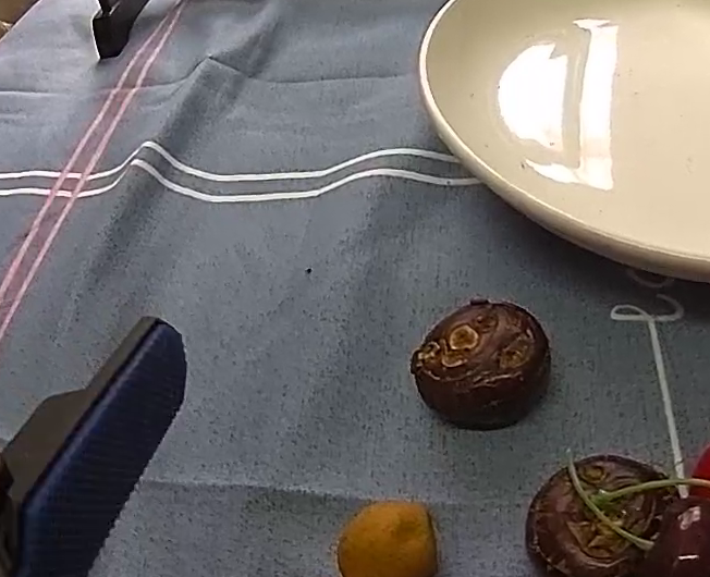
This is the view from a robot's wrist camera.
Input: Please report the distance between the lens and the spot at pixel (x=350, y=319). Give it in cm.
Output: about 23.6 centimetres
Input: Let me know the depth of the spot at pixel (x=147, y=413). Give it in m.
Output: about 0.108 metres
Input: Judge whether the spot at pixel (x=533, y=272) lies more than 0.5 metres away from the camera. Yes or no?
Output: no
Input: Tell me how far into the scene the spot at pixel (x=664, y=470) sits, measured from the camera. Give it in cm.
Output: about 17.7 centimetres
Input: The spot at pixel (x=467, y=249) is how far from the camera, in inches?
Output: about 9.8 inches
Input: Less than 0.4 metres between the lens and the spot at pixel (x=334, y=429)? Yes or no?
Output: yes
